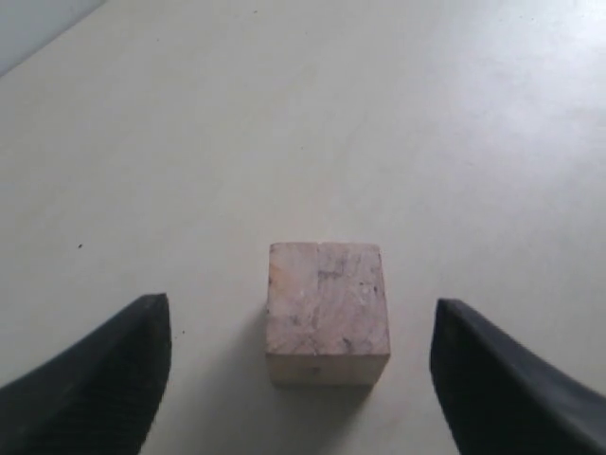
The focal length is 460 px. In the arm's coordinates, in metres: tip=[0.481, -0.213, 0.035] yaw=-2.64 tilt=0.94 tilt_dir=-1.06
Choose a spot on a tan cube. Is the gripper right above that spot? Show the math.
Tan cube: at (327, 336)
Going straight down, the gripper lands at: (307, 361)
Offset right in the image ≈ 0.006 m
Offset up in the image ≈ 0.007 m
Image right, in the arm's axes = (cos(yaw), sin(yaw)) = (cos(-2.64), sin(-2.64)) = (-0.877, -0.481)
Image up, in the arm's axes = (-sin(yaw), cos(yaw)) = (0.481, -0.877)
Move = offset right × image right + offset up × image up = 0.006 × (-0.877, -0.481) + 0.007 × (0.481, -0.877) = (-0.002, -0.009) m
Goal = tip + move = (0.481, -0.213) + (-0.002, -0.009) = (0.479, -0.222) m
Distance to move = √((-0.002)² + (-0.009)²) = 0.009 m
Lined up (within 0.02 m)? 0.009 < 0.02, so yes
